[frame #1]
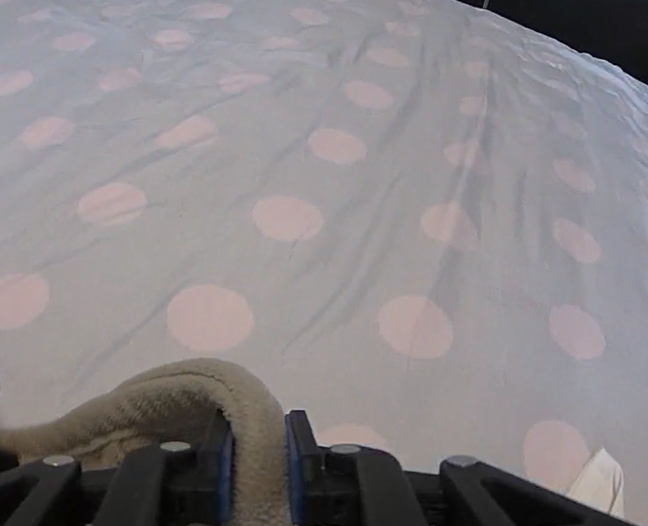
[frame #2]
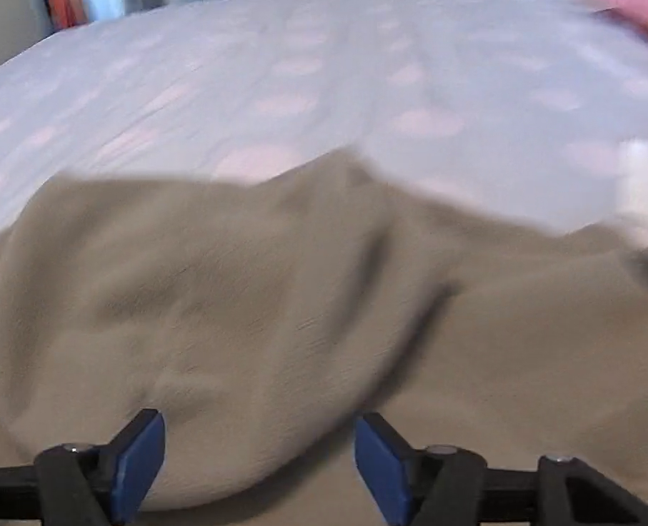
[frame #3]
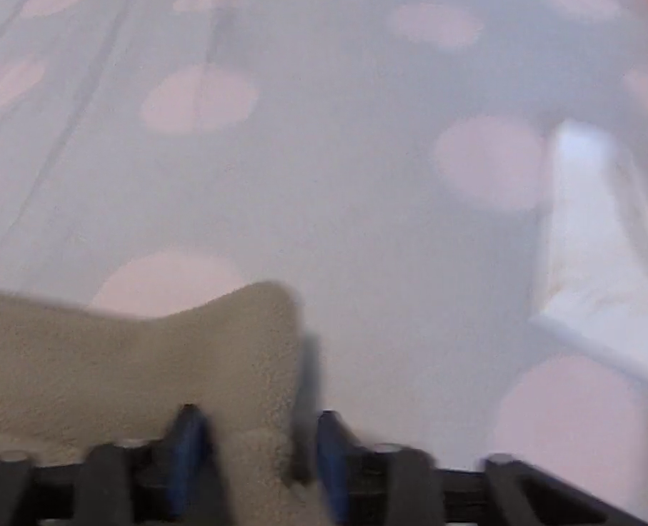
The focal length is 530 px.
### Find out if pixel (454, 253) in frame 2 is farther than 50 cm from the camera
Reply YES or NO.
NO.

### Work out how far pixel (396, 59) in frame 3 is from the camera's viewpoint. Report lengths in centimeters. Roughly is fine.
Roughly 34 cm.

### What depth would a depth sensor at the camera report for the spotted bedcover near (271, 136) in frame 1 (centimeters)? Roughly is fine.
It's about 65 cm away.

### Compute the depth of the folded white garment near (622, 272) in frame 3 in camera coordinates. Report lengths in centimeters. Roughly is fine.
23 cm, roughly.

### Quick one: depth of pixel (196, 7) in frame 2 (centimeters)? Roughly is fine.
Depth: 126 cm.

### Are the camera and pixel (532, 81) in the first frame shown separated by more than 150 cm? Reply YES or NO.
NO.

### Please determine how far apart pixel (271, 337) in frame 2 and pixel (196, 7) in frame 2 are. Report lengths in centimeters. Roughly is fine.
Straight line: 127 cm.

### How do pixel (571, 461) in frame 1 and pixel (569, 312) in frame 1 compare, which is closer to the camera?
That's pixel (571, 461) in frame 1.

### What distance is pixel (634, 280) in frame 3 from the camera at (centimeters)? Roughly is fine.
About 23 cm.

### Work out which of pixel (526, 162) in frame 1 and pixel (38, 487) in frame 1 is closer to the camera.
Going with pixel (38, 487) in frame 1.

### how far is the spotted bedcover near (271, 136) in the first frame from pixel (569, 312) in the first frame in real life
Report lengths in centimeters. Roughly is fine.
They're about 41 cm apart.

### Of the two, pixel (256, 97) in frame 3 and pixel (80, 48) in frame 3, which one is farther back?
Pixel (80, 48) in frame 3 sits farther back.

